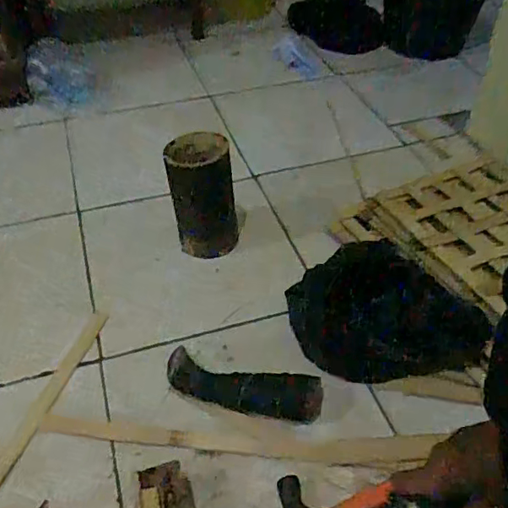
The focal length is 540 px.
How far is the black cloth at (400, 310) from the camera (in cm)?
68.2
